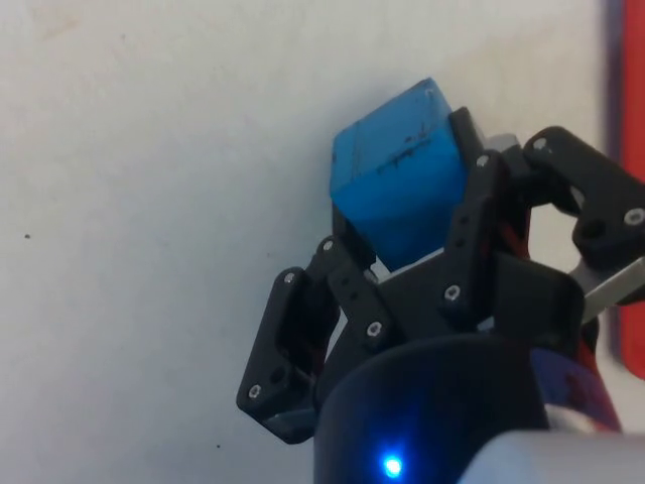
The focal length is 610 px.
what is distance of the point at <85, 189> to the camera
A. 32.4 cm B. 6.7 cm C. 11.3 cm D. 19.2 cm
-> A
In this picture, how far from the camera is the point at <16, 300>?
A. 36.1 cm B. 174.2 cm C. 61.0 cm D. 103.1 cm
-> A
Measure the straight-line distance from the point at <31, 218> to the point at <85, 189>.
A. 14.7 cm B. 7.3 cm C. 1.8 cm D. 3.7 cm
-> D
depth of the point at <173, 176>
A. 32.0 cm B. 7.1 cm C. 11.8 cm D. 19.4 cm
-> A
